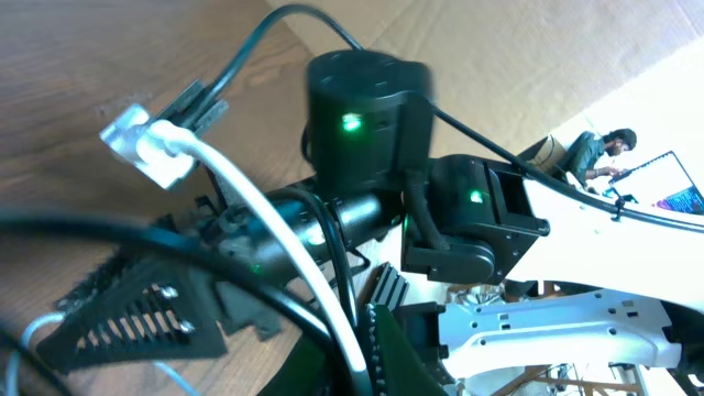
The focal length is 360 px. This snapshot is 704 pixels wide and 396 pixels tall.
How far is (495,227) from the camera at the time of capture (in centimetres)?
21.2

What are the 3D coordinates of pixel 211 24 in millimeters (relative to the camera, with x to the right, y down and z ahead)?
(-265, -321, 656)

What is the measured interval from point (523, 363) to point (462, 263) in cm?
20.7

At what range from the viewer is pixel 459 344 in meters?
0.349

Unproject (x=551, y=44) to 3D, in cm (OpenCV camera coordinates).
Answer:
(39.0, -30.5, 70.1)

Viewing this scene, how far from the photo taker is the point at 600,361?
32.1cm

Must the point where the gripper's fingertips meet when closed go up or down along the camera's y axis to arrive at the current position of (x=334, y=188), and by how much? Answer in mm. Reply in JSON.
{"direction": "up", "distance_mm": 39}

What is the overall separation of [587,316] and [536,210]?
0.528 ft

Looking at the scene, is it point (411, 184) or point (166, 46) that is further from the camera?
point (166, 46)

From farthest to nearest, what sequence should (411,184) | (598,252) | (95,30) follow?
(95,30) → (598,252) → (411,184)

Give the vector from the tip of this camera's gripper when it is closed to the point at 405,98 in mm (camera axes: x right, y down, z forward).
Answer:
(25, -81, 75)

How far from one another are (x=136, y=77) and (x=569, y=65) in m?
0.766

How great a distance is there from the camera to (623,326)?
0.306 meters

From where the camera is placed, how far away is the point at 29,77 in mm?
390

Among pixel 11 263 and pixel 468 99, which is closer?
pixel 11 263

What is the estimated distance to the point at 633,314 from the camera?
309 millimetres

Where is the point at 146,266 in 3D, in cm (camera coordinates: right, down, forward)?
(-9.4, 3.1, 16.0)

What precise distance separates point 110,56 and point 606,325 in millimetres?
647

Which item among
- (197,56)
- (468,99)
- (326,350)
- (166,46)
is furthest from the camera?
(468,99)

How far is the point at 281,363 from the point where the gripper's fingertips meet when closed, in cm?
37.9

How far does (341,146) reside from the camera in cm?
17.8

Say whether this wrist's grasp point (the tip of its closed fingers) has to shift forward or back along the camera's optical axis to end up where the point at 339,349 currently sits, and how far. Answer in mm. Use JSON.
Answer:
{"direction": "back", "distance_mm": 23}

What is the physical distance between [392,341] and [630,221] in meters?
0.249

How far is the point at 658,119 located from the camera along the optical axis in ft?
7.739

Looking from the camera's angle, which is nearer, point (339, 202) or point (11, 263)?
point (339, 202)

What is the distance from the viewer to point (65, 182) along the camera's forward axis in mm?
363

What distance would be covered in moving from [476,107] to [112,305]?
0.788 metres
